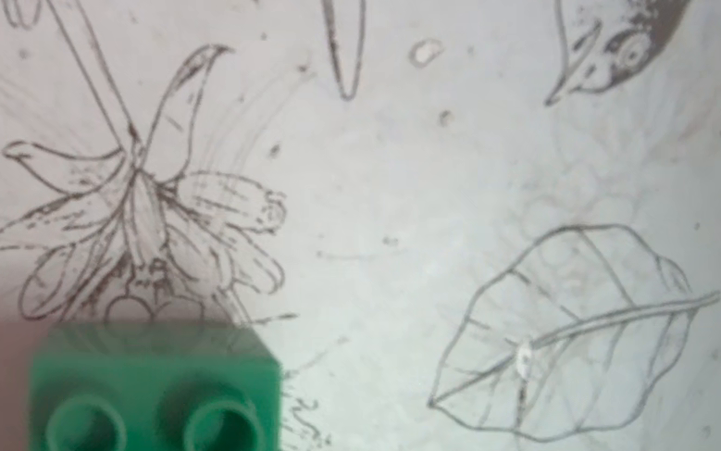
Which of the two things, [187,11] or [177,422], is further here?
[187,11]

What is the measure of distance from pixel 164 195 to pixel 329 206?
2.7cm

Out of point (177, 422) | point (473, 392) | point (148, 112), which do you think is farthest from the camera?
point (473, 392)

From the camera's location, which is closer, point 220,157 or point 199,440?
point 199,440

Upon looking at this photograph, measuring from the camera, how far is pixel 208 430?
7.3 cm

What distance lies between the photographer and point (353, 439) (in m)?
0.108

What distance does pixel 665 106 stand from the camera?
12.4cm

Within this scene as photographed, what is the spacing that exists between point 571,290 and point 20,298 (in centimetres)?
9.1

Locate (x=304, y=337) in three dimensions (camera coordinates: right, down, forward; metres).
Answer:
(-0.010, 0.017, 0.104)

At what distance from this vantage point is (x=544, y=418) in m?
0.120

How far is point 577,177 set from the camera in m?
0.120

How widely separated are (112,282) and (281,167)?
0.106 ft

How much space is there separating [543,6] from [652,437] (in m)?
0.070

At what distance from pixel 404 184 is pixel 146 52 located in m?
0.046

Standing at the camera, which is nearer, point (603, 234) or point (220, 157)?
point (220, 157)

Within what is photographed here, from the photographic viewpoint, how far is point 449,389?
11.4 cm

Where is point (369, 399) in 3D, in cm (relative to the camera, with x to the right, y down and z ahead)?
(0.0, 2.7, 10.9)

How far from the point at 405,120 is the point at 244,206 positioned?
1.15 inches

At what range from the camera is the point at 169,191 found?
0.311 feet

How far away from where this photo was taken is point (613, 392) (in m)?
0.124

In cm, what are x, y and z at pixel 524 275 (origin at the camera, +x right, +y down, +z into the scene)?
(2.5, 0.8, 11.7)

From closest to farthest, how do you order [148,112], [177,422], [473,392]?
1. [177,422]
2. [148,112]
3. [473,392]

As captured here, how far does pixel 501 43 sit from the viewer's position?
11.4 cm
